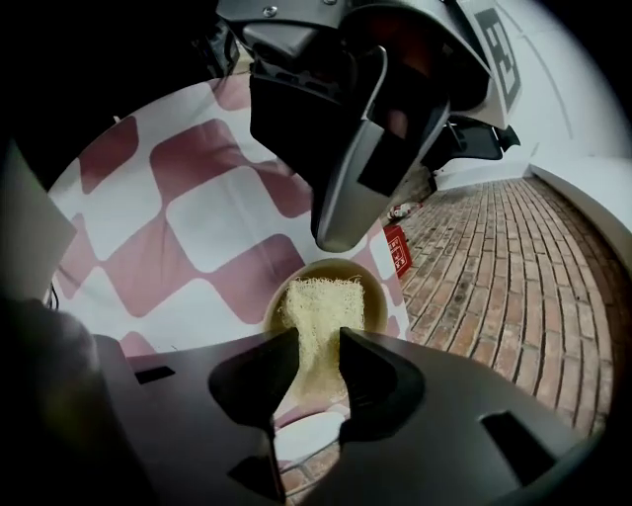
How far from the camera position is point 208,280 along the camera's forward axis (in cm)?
11.8

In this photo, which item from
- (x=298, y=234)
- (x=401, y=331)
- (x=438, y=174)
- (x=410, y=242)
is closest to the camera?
(x=298, y=234)

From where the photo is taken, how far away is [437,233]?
2.551 ft

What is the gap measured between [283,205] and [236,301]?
0.106 m

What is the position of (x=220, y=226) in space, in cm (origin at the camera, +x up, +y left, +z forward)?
(2.6, 8.8, 12.1)

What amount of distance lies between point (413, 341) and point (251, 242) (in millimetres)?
454

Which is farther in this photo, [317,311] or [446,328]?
[446,328]

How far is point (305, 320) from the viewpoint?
0.108 metres

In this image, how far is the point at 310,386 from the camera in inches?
3.53

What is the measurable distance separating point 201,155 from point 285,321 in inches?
6.65

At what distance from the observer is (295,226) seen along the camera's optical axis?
154 millimetres

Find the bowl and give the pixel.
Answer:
(378, 295)

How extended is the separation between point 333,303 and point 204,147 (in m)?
0.188

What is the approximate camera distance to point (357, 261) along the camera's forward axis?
19.3 centimetres

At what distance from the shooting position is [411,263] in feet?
2.065

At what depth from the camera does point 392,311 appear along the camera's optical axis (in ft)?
0.779

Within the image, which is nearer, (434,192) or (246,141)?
(246,141)

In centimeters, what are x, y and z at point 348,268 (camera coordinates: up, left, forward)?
(-1.1, -2.7, 13.4)
